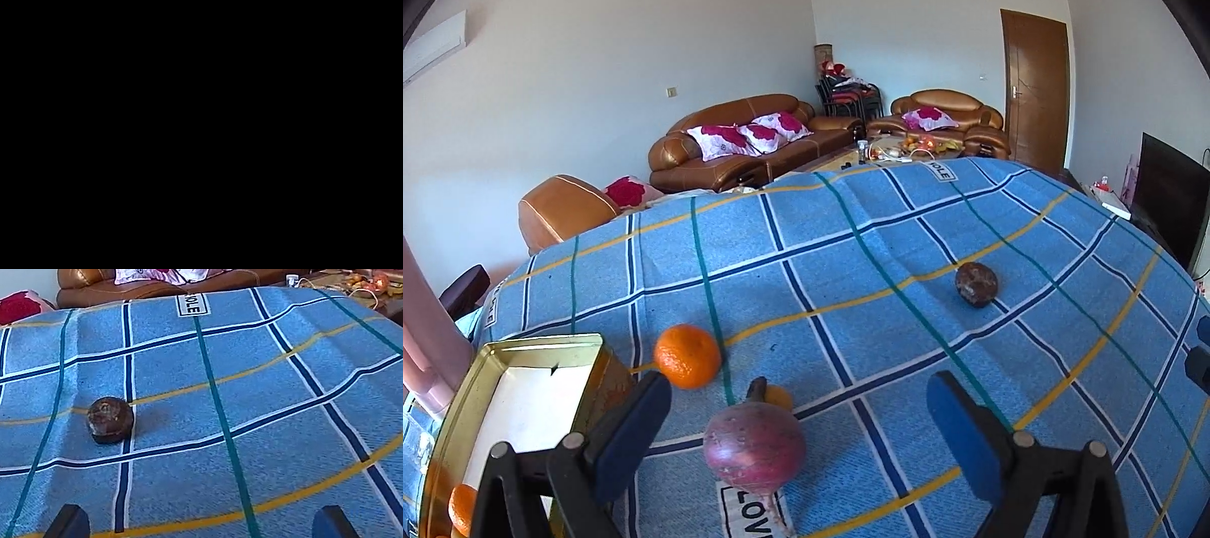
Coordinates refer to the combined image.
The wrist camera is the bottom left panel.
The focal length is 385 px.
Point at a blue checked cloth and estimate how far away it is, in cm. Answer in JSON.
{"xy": [257, 416], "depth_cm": 29.4}
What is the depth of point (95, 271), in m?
2.435
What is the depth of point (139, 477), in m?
0.265
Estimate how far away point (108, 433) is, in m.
0.298
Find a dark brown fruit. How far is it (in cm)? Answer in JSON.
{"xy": [109, 419], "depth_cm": 30.1}
